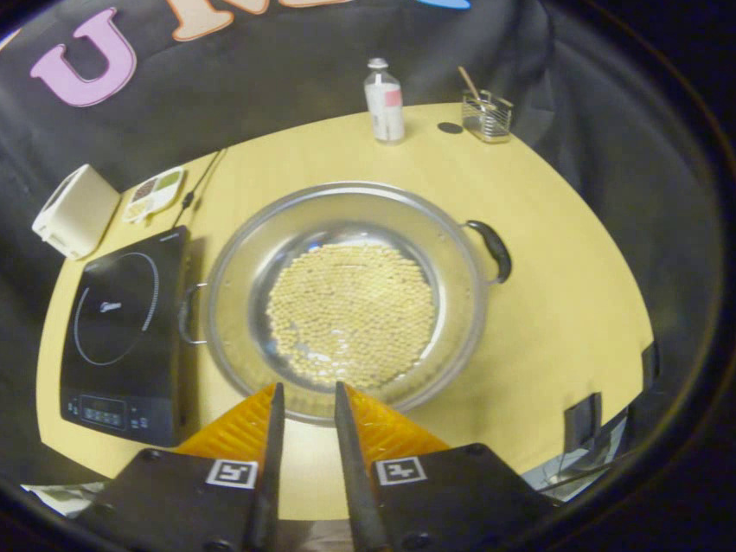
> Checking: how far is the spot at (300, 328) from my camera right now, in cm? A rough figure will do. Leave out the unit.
31
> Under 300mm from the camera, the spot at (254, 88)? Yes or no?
no
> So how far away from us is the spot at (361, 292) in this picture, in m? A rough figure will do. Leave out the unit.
0.33
